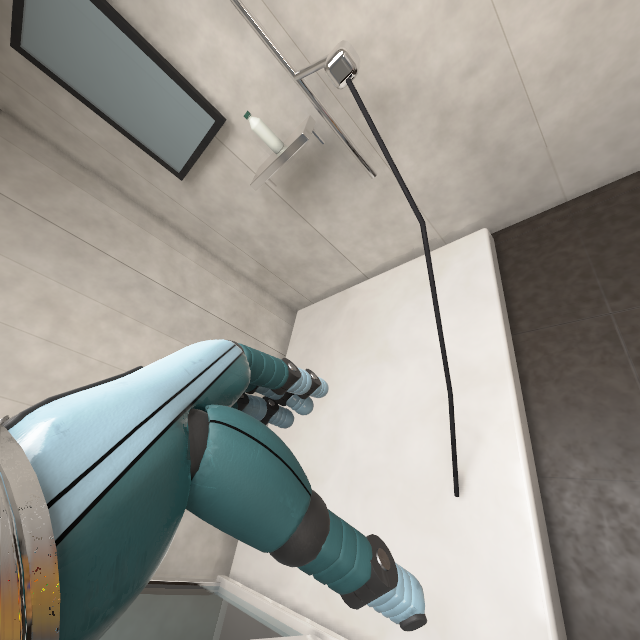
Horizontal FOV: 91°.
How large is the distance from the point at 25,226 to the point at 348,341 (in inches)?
74.84

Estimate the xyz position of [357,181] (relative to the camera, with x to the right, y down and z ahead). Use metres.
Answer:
(0.205, -0.755, 1.693)

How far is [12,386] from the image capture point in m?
1.440

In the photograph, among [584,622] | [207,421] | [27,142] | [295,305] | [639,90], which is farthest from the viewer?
[295,305]

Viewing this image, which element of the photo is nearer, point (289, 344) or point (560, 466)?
point (560, 466)

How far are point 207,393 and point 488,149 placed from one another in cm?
178.3

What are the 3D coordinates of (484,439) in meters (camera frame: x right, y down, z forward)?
(0.634, 0.460, 1.196)

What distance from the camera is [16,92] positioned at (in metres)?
1.609

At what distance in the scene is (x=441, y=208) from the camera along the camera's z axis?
68.56 inches

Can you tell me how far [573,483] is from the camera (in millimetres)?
1050

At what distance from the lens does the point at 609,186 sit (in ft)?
4.823

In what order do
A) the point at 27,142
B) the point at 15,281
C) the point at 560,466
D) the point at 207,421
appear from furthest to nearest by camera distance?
the point at 27,142 → the point at 15,281 → the point at 560,466 → the point at 207,421

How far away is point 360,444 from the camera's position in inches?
62.37

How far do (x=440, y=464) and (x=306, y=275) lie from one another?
63.27 inches

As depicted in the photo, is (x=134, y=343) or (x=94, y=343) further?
(x=134, y=343)

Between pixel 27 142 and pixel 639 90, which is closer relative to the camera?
pixel 639 90

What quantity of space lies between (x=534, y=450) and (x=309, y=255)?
5.520 feet

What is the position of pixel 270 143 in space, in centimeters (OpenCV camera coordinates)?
(-22.4, -80.0, 140.7)

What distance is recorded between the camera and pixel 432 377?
4.877 feet

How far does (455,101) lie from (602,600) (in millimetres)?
1792

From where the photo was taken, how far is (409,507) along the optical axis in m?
1.265

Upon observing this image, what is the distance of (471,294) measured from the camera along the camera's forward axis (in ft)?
5.136

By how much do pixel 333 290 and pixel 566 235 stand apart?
1.499 meters
